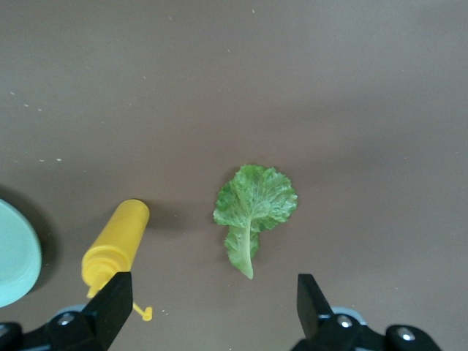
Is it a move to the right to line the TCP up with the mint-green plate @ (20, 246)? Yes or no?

No.

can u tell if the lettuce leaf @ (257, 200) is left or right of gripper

Relative to my fingers, the lettuce leaf @ (257, 200) is on my right.

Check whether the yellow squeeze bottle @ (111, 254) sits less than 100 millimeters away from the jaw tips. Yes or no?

No.

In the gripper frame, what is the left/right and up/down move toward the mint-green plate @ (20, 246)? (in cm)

The in-plane displacement from the gripper axis to the mint-green plate @ (20, 246) amounts to 30.5 centimeters left and 7.2 centimeters down.

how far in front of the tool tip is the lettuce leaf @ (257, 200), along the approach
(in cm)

Moving straight along its axis, the tool tip reaches the level of the lettuce leaf @ (257, 200) after 25.0 centimeters.

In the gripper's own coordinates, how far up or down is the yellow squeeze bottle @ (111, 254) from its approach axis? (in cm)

The TCP, moving up or down in the tool frame to center on the yellow squeeze bottle @ (111, 254), needs to go 3.5 centimeters down.

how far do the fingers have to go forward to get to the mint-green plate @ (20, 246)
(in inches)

Along where the gripper points, the separation between its tips and the mint-green plate @ (20, 246) is 9.6 inches.

